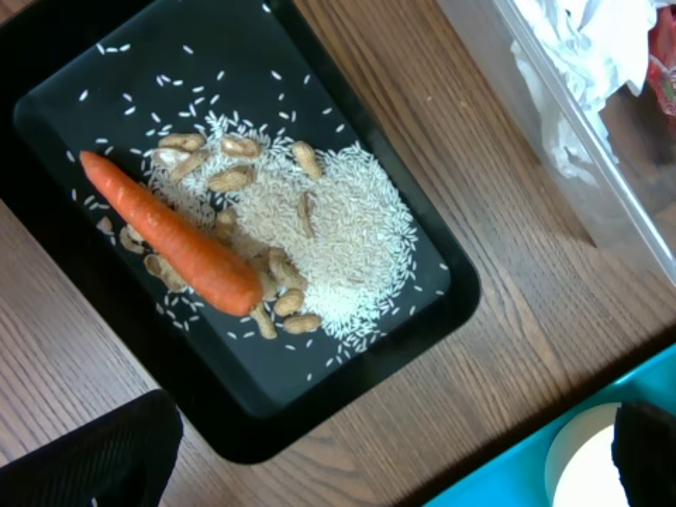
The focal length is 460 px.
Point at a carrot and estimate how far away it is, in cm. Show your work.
Position in the image: (223, 279)
Edges: (81, 159), (254, 305)
Size in pixels = √((254 - 81)² + (305 - 159)²) = 226 px
Physical size ≈ 13.2 cm
Depth = focal length · physical size / size in pixels = 460 · 13.2 / 226 = 26.9 cm
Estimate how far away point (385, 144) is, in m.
0.271
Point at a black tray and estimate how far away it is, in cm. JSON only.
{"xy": [57, 28], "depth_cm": 25.1}
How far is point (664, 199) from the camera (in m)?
0.307
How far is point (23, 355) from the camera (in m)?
0.290
